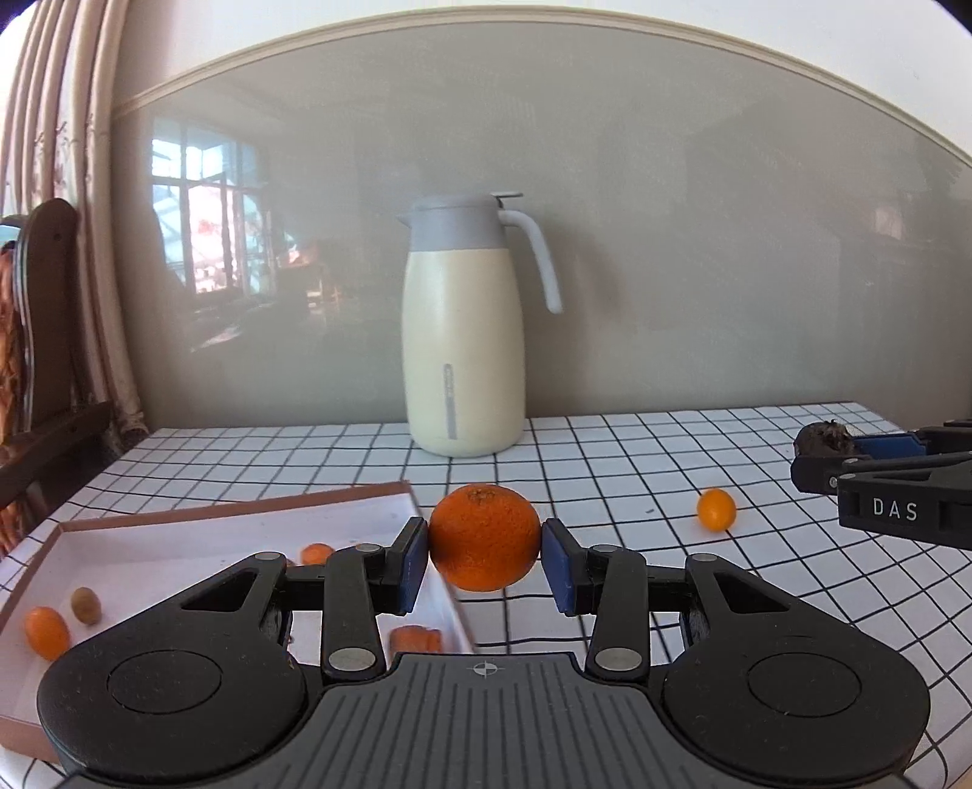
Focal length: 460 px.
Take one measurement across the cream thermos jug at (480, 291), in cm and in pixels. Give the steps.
True size ≈ 27.1 cm
Endpoints: (478, 193), (485, 454)
Apparent size = sqrt((485 - 478)^2 + (454 - 193)^2) = 261 px
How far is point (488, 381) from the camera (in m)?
0.461
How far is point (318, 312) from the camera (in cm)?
57.6
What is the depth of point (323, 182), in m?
0.514
